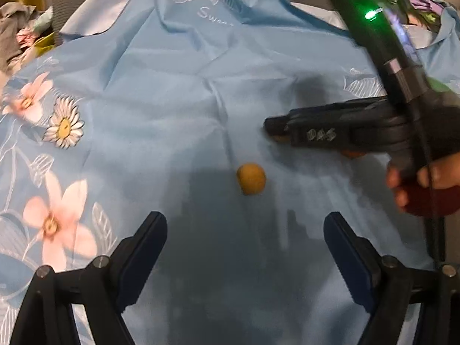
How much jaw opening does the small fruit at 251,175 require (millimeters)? I'd put it at 22 mm.
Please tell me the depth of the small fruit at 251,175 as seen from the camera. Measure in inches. It's 7.1 in away.
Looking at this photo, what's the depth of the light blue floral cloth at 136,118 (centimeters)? Depth: 19.0 cm.
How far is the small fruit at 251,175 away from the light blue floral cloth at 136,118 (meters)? Estimated: 0.116 m.
